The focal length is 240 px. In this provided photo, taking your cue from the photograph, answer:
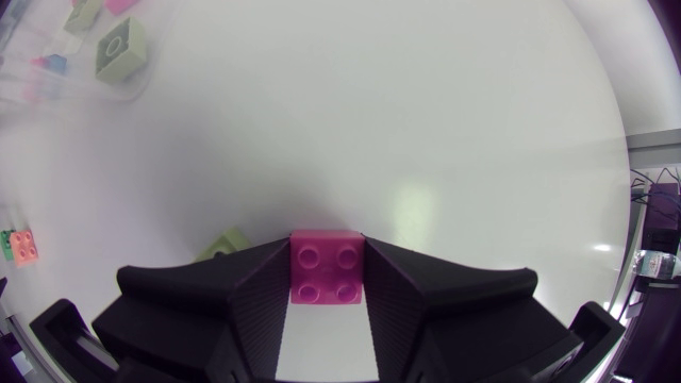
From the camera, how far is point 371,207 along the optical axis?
0.398 ft

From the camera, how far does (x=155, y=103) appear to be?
110mm

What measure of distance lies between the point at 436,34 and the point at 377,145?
0.093m

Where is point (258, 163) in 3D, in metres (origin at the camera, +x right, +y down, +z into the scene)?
(-0.036, -0.008, 0.116)

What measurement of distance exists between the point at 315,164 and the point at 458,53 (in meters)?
0.122

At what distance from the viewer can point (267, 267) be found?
6.6cm

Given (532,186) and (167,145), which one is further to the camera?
(532,186)

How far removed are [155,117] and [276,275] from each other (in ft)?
0.369

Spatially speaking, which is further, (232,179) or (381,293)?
(232,179)

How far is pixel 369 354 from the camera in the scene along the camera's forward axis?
11.8 centimetres

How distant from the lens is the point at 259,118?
0.382 feet

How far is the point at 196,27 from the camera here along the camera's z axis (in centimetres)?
11.3

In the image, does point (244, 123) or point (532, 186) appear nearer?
point (244, 123)

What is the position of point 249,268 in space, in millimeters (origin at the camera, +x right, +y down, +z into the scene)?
(-21, 23, 57)

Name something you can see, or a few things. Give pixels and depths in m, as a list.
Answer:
- red brick (327, 279): 0.095 m

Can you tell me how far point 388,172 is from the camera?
123mm

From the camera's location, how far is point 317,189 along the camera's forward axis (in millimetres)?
119

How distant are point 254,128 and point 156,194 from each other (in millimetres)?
67
